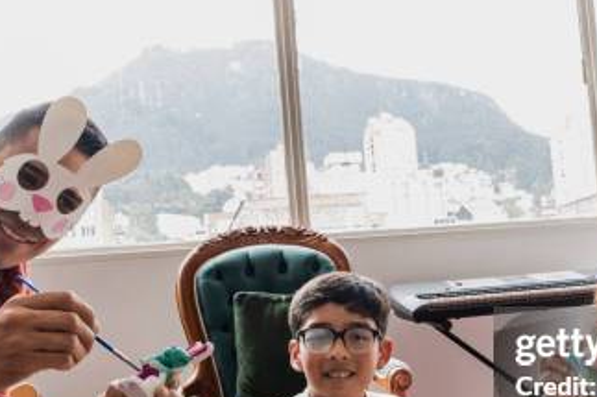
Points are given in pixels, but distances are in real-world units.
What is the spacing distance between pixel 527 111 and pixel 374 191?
2.80 ft

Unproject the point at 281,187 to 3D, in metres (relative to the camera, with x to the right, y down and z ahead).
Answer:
(-0.06, -0.04, 2.73)

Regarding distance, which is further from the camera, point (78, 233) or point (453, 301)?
point (78, 233)

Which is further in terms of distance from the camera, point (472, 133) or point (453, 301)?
point (472, 133)

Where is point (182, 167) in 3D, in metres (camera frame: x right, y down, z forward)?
(-0.44, -0.12, 2.71)

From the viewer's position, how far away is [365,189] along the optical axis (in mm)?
2776

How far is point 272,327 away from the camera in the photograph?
1.93 meters

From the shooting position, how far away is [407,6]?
2.96 meters

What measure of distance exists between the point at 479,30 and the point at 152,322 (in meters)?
1.89

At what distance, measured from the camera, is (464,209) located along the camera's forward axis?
2840 millimetres

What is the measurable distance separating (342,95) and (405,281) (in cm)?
83

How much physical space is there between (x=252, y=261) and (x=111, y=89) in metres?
1.02

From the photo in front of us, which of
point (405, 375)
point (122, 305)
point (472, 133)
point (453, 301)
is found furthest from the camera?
point (472, 133)

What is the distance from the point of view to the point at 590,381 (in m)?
1.23

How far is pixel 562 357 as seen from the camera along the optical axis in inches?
47.2

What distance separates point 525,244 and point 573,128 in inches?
26.2

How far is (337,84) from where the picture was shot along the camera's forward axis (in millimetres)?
2847

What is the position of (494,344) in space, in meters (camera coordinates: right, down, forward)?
(0.79, 0.59, 2.59)

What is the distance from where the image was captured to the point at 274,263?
213 centimetres

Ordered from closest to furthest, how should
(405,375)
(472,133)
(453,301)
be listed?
(405,375), (453,301), (472,133)

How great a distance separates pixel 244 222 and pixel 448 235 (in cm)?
83

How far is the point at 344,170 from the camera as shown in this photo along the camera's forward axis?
9.12 feet

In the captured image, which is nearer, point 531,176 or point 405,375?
point 405,375
